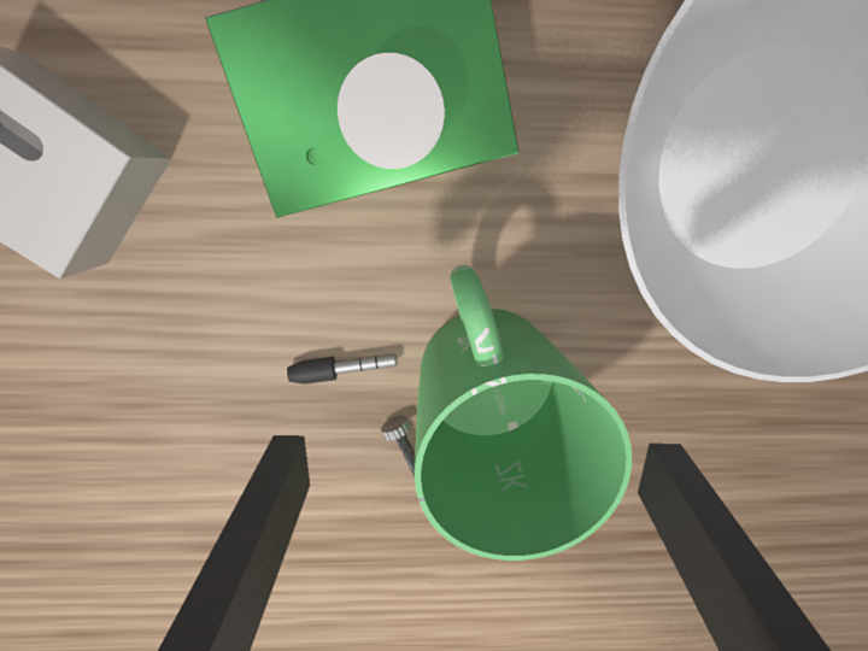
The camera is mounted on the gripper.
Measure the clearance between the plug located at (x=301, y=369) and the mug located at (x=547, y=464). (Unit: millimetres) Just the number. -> 11
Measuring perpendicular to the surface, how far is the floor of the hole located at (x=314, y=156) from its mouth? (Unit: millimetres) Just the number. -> 3
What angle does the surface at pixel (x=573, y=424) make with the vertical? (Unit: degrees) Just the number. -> 3
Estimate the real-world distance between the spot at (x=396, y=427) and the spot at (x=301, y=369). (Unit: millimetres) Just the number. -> 53
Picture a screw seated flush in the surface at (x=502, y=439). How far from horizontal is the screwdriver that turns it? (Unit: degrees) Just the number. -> 5
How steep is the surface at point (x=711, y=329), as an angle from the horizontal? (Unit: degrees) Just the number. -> 54
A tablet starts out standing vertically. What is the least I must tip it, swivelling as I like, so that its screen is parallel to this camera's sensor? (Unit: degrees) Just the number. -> 71
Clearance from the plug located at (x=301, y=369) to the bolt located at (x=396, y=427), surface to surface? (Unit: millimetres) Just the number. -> 28
